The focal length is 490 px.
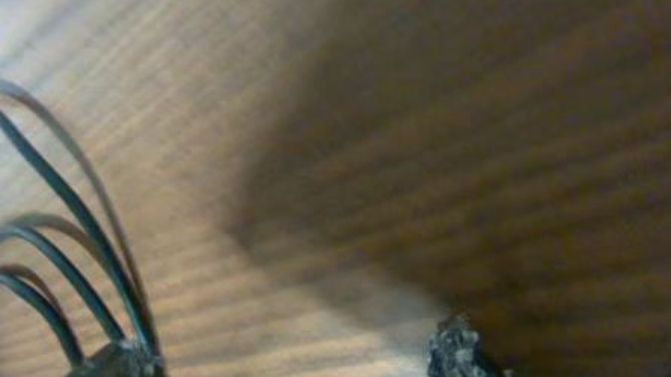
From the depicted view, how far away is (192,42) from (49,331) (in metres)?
0.130

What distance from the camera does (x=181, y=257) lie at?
135mm

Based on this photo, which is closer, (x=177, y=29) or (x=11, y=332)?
(x=177, y=29)

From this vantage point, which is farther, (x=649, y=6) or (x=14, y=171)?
(x=14, y=171)

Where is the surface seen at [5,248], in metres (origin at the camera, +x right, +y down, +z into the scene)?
(-0.139, 0.025, 0.188)

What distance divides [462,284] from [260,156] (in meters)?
0.054

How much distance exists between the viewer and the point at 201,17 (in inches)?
4.88

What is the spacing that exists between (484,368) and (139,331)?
0.106 metres

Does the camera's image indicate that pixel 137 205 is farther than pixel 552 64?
Yes

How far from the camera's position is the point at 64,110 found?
0.517ft

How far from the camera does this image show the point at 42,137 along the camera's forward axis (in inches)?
6.52

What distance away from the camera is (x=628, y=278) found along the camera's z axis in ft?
0.276

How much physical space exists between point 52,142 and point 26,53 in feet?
0.113

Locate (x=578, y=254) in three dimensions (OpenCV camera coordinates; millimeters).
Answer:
(40, 11, 87)

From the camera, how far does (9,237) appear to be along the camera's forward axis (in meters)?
0.185

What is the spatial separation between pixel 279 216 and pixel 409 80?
0.043 m

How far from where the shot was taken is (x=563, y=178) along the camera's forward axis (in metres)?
0.088

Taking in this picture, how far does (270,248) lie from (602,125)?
72mm

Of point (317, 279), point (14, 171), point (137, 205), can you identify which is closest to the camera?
point (317, 279)

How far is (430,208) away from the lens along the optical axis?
99mm

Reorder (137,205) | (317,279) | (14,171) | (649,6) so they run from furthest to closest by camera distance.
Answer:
1. (14,171)
2. (137,205)
3. (317,279)
4. (649,6)

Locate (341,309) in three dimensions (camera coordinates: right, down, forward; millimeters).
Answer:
(1, 28, 111)

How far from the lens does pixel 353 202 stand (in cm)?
10.7
